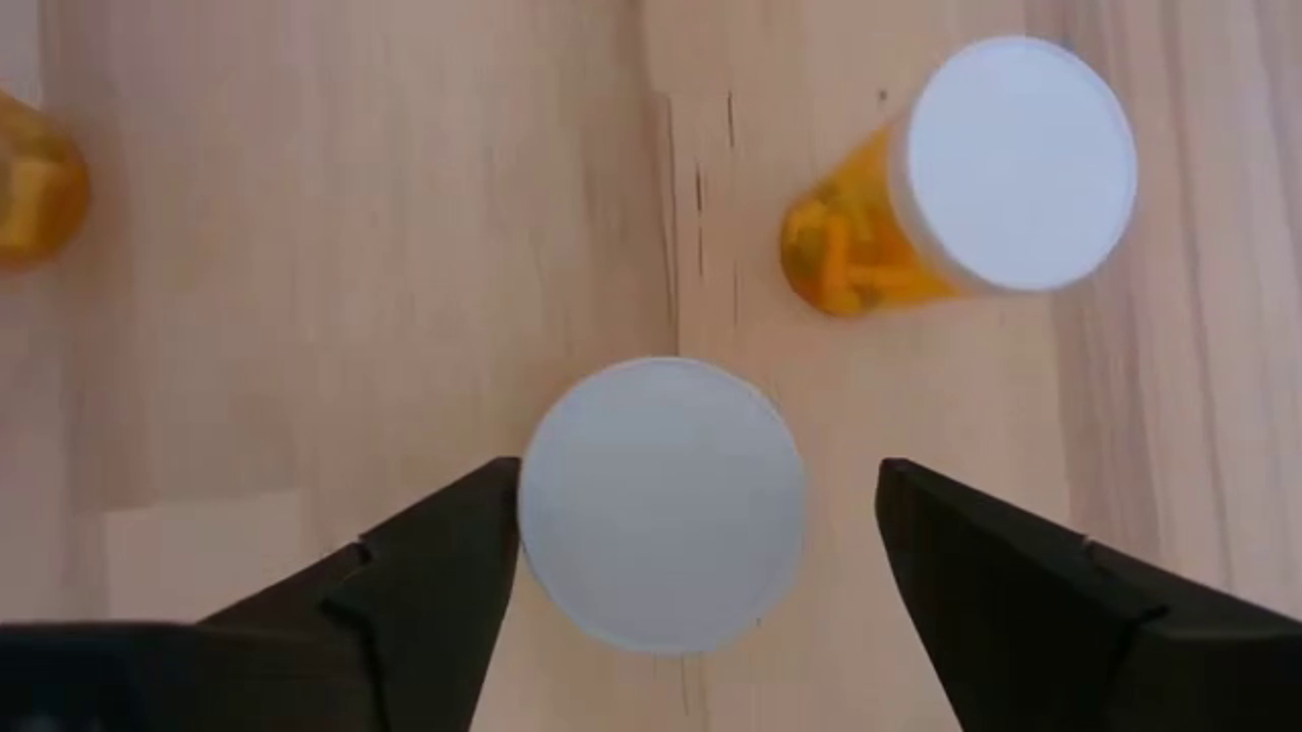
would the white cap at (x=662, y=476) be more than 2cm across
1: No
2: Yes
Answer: 2
